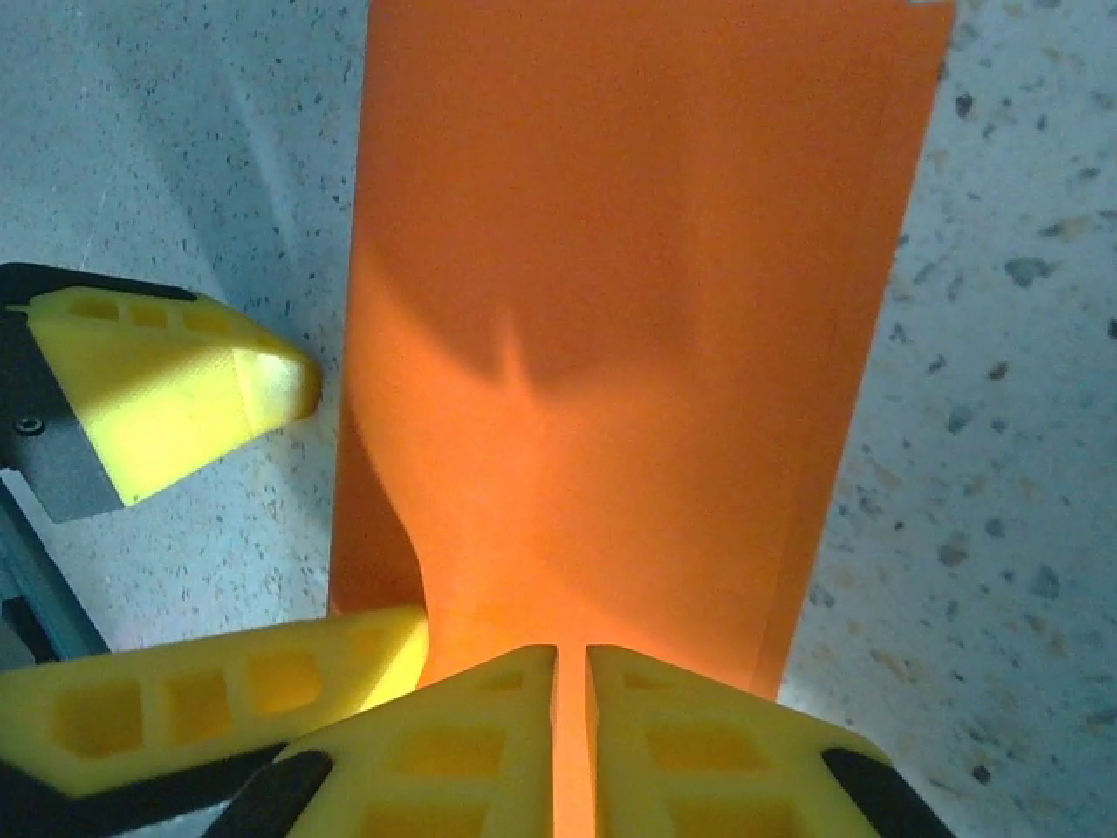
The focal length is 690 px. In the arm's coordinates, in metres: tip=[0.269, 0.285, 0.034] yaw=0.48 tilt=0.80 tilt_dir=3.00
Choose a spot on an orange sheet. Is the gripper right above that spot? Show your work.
Orange sheet: at (630, 208)
Going straight down, the gripper lands at: (656, 638)
Error right in the image: about -0.001 m
Error up in the image: about 0.067 m
Image right, in the arm's axes = (cos(yaw), sin(yaw)) = (cos(0.48), sin(0.48)) = (0.887, 0.462)
Image up, in the arm's axes = (-sin(yaw), cos(yaw)) = (-0.462, 0.887)
Move = error right * image right + error up * image up = -0.001 * (0.887, 0.462) + 0.067 * (-0.462, 0.887) = (-0.032, 0.059) m
New position = tip + move = (0.269, 0.285) + (-0.032, 0.059) = (0.237, 0.344) m
Length of the move = sqrt((-0.032)^2 + 0.059^2) = 0.067 m
Lined up (within 0.02 m)? 0.067 >= 0.02, so no
